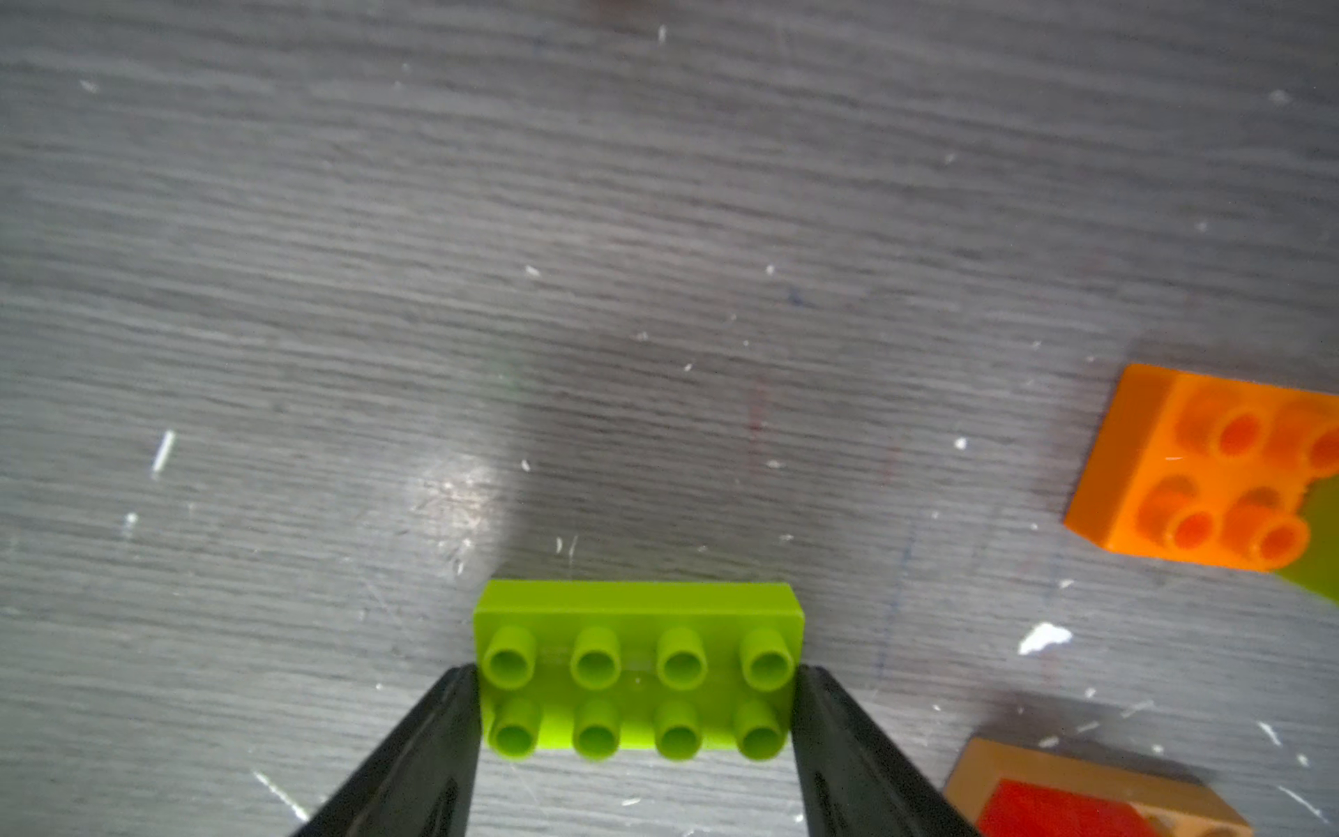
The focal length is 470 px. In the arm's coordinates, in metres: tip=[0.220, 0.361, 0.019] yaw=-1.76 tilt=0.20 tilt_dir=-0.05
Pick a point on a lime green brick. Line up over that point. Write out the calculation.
Lime green brick: pixel (637, 651)
Going straight down, the gripper lands at: (653, 687)
Gap right in the picture ≈ -0.003 m
Gap up in the picture ≈ 0.012 m
Picture right, in the arm's axes = (cos(yaw), sin(yaw)) = (cos(-1.76), sin(-1.76)) = (-0.188, -0.982)
Picture up, in the arm's axes = (-sin(yaw), cos(yaw)) = (0.982, -0.188)
Move = gap right × picture right + gap up × picture up = -0.003 × (-0.188, -0.982) + 0.012 × (0.982, -0.188) = (0.012, 0.001) m
New position = tip + move = (0.220, 0.361) + (0.012, 0.001) = (0.232, 0.362) m
Length of the move = √(0.012² + 0.001²) = 0.012 m
Lined up before moving (within 0.02 m)? 0.012 < 0.02, so yes
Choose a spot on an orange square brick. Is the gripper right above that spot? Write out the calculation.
Orange square brick: pixel (1204, 472)
Going straight down, the gripper lands at: (653, 687)
Gap right in the picture ≈ 0.094 m
Gap up in the picture ≈ 0.046 m
Picture right, in the arm's axes = (cos(yaw), sin(yaw)) = (cos(-1.76), sin(-1.76)) = (-0.188, -0.982)
Picture up, in the arm's axes = (-sin(yaw), cos(yaw)) = (0.982, -0.188)
Move = gap right × picture right + gap up × picture up = 0.094 × (-0.188, -0.982) + 0.046 × (0.982, -0.188) = (0.027, -0.101) m
New position = tip + move = (0.220, 0.361) + (0.027, -0.101) = (0.247, 0.260) m
Length of the move = √(0.027² + (-0.101)²) = 0.105 m
Lined up (within 0.02 m)? 0.105 ≥ 0.02, so no
